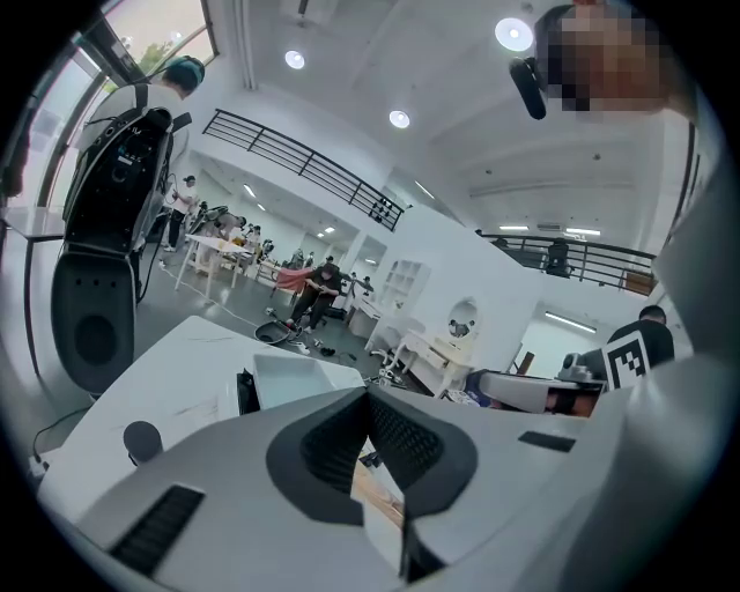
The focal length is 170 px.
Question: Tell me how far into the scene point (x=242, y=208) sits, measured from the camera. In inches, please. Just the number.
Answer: 149.3

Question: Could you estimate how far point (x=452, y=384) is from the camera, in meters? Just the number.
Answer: 1.862

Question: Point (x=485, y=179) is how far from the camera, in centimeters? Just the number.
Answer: 387.0

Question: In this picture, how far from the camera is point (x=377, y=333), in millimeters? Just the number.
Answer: 2958

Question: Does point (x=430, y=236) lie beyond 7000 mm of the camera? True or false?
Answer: False

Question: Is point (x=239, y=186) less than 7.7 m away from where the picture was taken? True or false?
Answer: True

